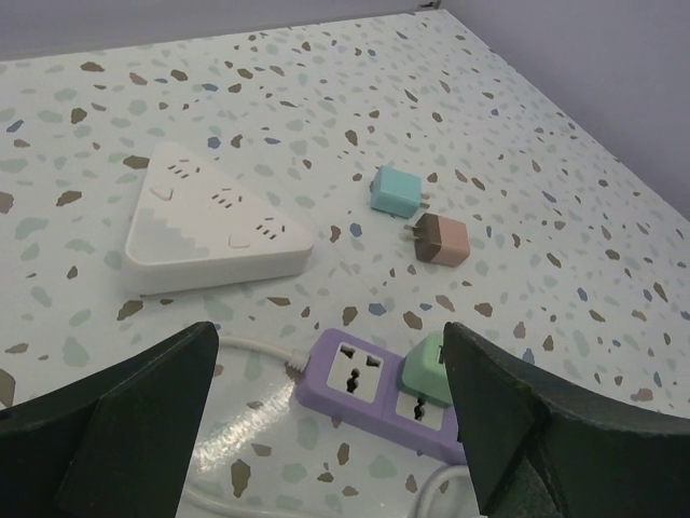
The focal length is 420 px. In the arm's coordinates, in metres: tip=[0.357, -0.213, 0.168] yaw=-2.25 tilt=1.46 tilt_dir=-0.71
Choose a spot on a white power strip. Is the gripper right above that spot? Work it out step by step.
White power strip: pixel (202, 232)
Where the gripper would land: (270, 435)
Error right in the picture ≈ -0.066 m
Error up in the picture ≈ 0.119 m
Picture right, in the arm's axes = (cos(yaw), sin(yaw)) = (cos(-2.25), sin(-2.25)) = (-0.628, -0.778)
Picture up, in the arm's axes = (-sin(yaw), cos(yaw)) = (0.778, -0.628)
Move = error right × picture right + error up × picture up = -0.066 × (-0.628, -0.778) + 0.119 × (0.778, -0.628) = (0.134, -0.023) m
Goal = tip + move = (0.357, -0.213) + (0.134, -0.023) = (0.491, -0.236) m
Length of the move = √(0.134² + (-0.023)²) = 0.136 m
Lined up (within 0.02 m)? 0.136 ≥ 0.02, so no
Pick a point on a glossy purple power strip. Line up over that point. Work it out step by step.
Glossy purple power strip: pixel (377, 418)
Where the gripper would land: (270, 435)
Error right in the picture ≈ 0.065 m
Error up in the picture ≈ 0.009 m
Picture right, in the arm's axes = (cos(yaw), sin(yaw)) = (cos(-2.25), sin(-2.25)) = (-0.628, -0.778)
Picture up, in the arm's axes = (-sin(yaw), cos(yaw)) = (0.778, -0.628)
Move = error right × picture right + error up × picture up = 0.065 × (-0.628, -0.778) + 0.009 × (0.778, -0.628) = (-0.034, -0.056) m
Goal = tip + move = (0.357, -0.213) + (-0.034, -0.056) = (0.323, -0.269) m
Length of the move = √((-0.034)² + (-0.056)²) = 0.066 m
Lined up to begin with (within 0.02 m)? 0.066 ≥ 0.02, so no
